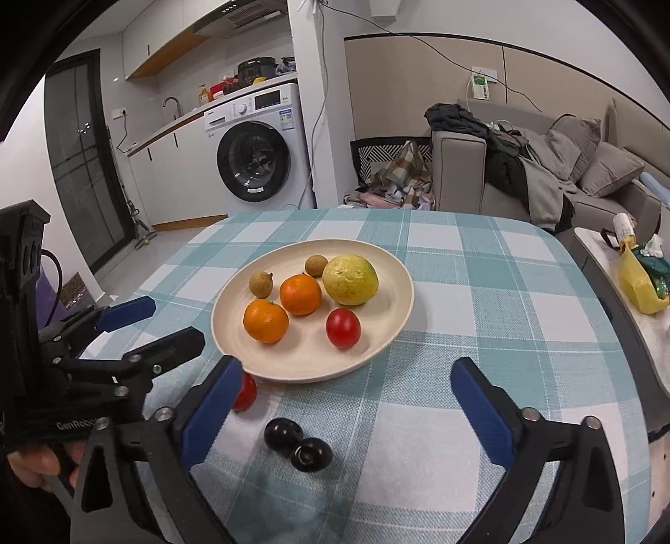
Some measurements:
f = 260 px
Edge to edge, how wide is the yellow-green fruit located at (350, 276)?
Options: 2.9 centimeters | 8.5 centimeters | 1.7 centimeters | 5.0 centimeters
5.0 centimeters
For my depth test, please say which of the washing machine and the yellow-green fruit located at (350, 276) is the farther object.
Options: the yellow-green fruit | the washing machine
the washing machine
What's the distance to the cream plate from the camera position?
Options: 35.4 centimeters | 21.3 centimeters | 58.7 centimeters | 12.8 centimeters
21.3 centimeters
